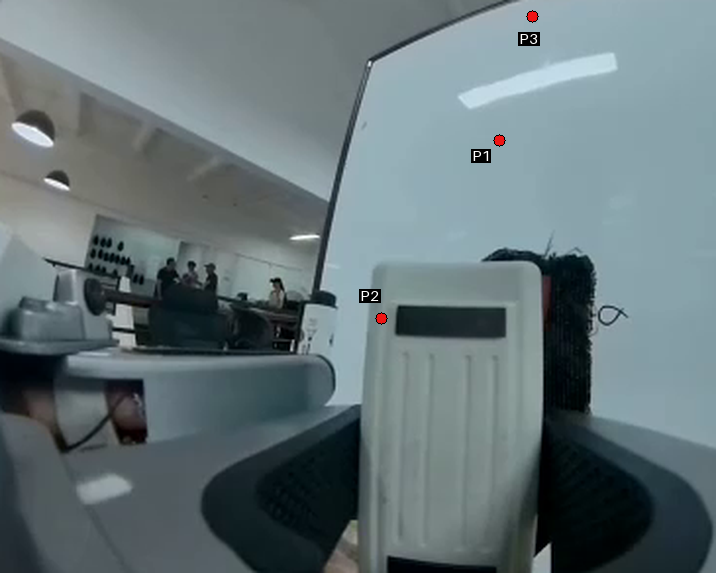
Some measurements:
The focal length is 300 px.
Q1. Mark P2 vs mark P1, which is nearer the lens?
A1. Out of mark P2 and mark P1, closest to the camera is mark P2.

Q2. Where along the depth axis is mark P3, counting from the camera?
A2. Measured from the camera, mark P3 is 33.0 cm away.

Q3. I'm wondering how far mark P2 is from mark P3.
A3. A string stretched from mark P3 to mark P2 would measure 60.2 cm.

